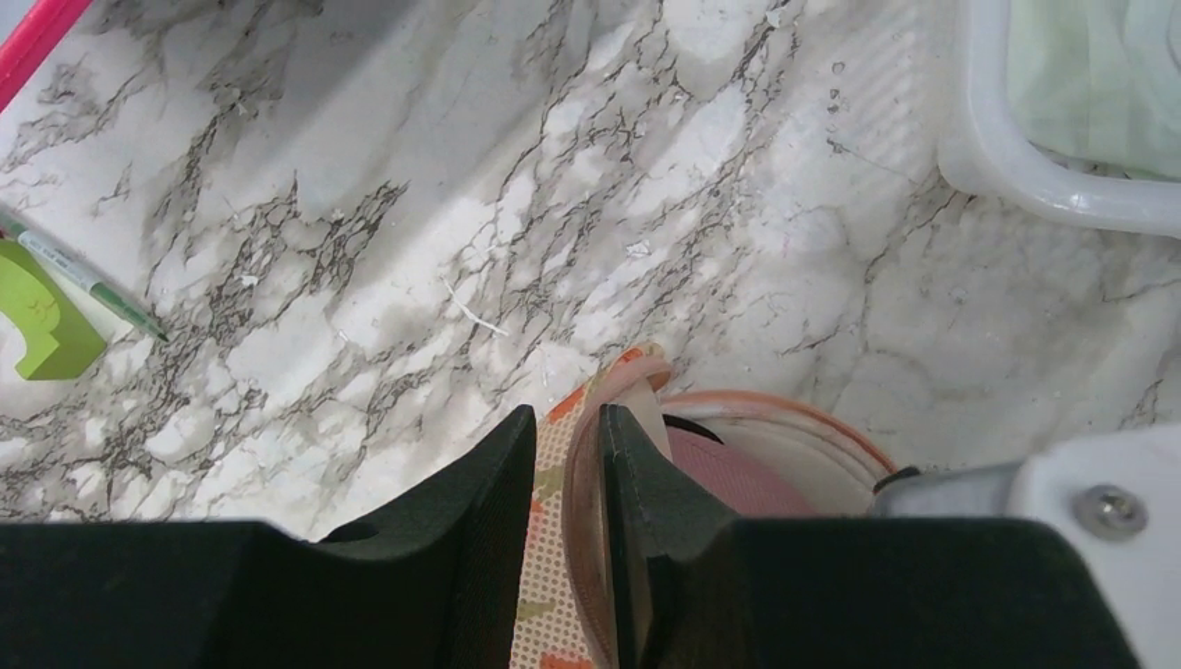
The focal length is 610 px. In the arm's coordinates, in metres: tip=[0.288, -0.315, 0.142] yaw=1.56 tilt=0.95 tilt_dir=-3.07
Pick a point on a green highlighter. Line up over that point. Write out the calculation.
Green highlighter: at (80, 275)
Spot straight below the gripper: (607, 402)
Offset right in the picture ≈ -0.261 m
Offset up in the picture ≈ 0.061 m
Picture right, in the arm's axes = (cos(yaw), sin(yaw)) = (cos(1.56), sin(1.56)) = (0.011, 1.000)
Picture up, in the arm's axes = (-sin(yaw), cos(yaw)) = (-1.000, 0.011)
Move = offset right × picture right + offset up × picture up = -0.261 × (0.011, 1.000) + 0.061 × (-1.000, 0.011) = (-0.064, -0.260) m
New position = tip + move = (0.288, -0.315) + (-0.064, -0.260) = (0.224, -0.575) m
Distance to move = √((-0.064)² + (-0.260)²) = 0.268 m
Lined up before the move (within 0.02 m)? 0.268 ≥ 0.02, so no
